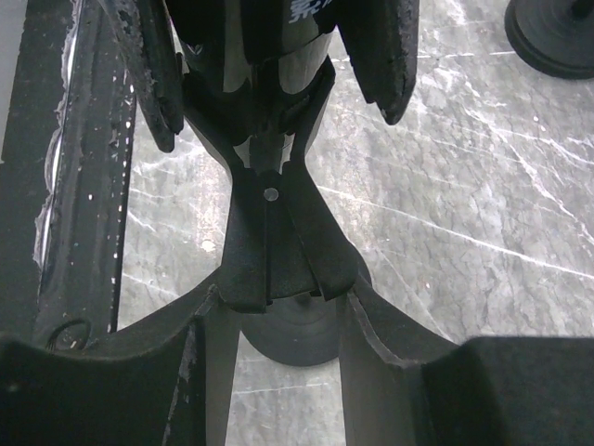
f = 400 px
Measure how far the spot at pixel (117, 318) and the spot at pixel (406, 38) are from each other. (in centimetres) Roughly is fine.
32
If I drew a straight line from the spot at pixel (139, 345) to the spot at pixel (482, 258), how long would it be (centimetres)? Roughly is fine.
31
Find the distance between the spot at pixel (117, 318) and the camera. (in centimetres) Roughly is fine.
33
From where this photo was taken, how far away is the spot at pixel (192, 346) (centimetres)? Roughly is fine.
8
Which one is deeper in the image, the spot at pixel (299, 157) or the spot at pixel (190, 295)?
spot at pixel (299, 157)
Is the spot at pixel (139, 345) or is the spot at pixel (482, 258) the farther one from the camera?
spot at pixel (482, 258)
